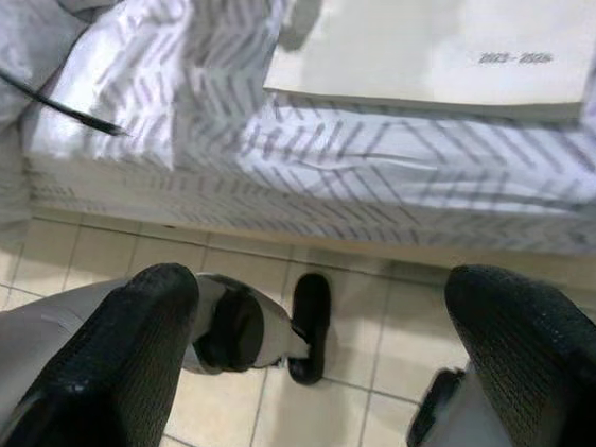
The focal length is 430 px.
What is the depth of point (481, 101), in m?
0.257
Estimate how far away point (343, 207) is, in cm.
34.3
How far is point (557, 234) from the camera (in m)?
0.313
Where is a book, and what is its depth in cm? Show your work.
Pixel: (513, 58)
Edges: (273, 59), (592, 59)
Size in pixels = 592 - 273 = 319 px
Actual size: about 20.3 cm
Depth = focal length * actual size / size in pixels = 430 * 20.3 / 319 = 27.4 cm
